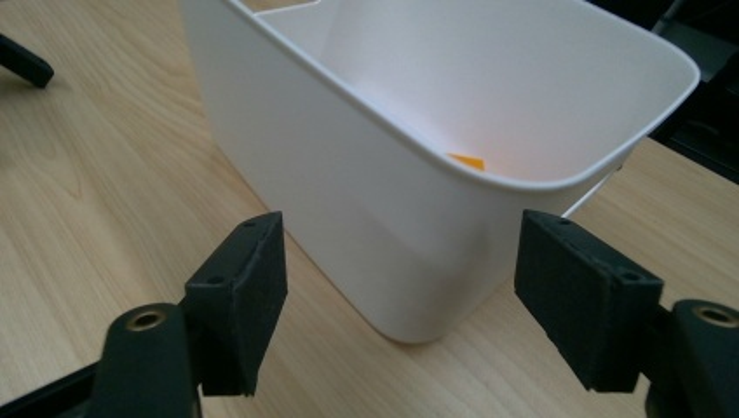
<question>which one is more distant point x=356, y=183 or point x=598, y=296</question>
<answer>point x=356, y=183</answer>
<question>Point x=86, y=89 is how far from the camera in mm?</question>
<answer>328 millimetres</answer>
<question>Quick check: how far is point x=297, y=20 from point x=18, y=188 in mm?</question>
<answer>232 millimetres</answer>
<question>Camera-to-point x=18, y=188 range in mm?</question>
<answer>254 millimetres</answer>
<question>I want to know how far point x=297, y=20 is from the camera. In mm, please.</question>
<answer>304 millimetres</answer>
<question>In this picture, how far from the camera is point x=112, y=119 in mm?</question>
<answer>310 millimetres</answer>
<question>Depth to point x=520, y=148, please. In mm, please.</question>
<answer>282 millimetres</answer>
